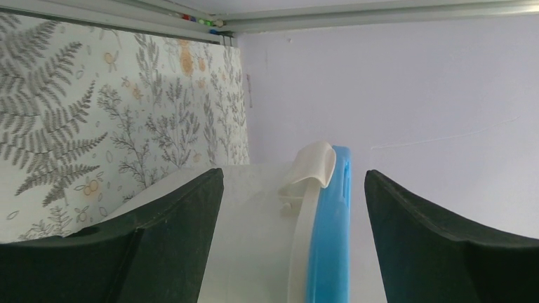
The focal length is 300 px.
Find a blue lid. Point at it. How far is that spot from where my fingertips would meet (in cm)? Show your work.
Where the fingertips would meet: pixel (294, 176), depth ~ 14.9 cm
Blue lid: pixel (327, 289), depth ~ 15.2 cm
Forward = object depth - fingertip depth = 15.2 - 14.9 = 0.3 cm
Right of the fingertips ~ 1.7 cm
Down from the fingertips ~ 5.8 cm
Straight-line distance = sqrt(forward**2 + right**2 + down**2) = sqrt(0.3**2 + 1.7**2 + 5.8**2) = 6.1 cm
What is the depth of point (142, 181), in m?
0.293
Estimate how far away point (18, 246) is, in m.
0.041
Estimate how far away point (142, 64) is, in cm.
29.3
